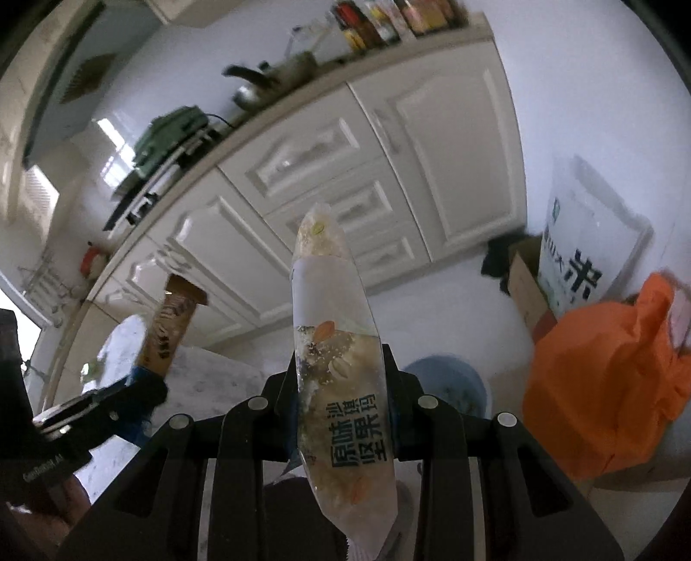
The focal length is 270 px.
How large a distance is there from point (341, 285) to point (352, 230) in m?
0.721

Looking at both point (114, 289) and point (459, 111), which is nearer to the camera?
point (459, 111)

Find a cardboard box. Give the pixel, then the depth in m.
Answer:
(525, 285), 0.623 m

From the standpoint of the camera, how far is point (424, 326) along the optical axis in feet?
2.951

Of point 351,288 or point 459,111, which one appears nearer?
point 351,288

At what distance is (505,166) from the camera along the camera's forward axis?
0.643 meters

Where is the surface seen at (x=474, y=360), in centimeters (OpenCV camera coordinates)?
(42.4, 23.8, 73.3)

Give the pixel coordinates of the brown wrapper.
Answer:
(173, 328)

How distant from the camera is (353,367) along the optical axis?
9.2 cm

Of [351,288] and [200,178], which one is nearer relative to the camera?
[351,288]

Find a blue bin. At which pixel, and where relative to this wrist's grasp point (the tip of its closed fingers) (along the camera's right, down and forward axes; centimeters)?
(449,384), offset (29.6, 23.4, 50.7)

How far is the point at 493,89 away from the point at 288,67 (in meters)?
0.575

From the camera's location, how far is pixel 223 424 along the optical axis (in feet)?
0.215

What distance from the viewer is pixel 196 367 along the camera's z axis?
34.6 centimetres

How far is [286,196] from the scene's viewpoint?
71.6 centimetres

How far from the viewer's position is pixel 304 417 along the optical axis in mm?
85

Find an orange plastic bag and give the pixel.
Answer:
(605,389)

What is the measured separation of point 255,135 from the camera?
57.0 cm

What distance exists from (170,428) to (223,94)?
4.220 ft

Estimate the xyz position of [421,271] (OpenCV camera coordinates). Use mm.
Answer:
(320, -47, 1002)

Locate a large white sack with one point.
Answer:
[583,242]

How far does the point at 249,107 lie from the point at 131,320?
0.716 m
